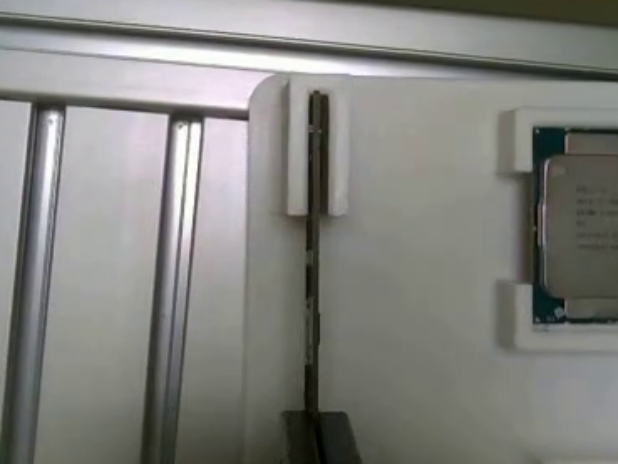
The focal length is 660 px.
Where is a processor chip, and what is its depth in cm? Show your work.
Position in the image: (615, 190)
Edge pixels: (616, 131), (616, 320)
Size in the image = 320 - 131 = 189 px
Physical size: about 5.1 cm
Distance from the camera = focal length * physical size / size in the image = 660 * 5.1 / 189 = 17.8 cm
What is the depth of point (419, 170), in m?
0.188
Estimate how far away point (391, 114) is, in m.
0.189
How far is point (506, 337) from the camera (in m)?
0.182
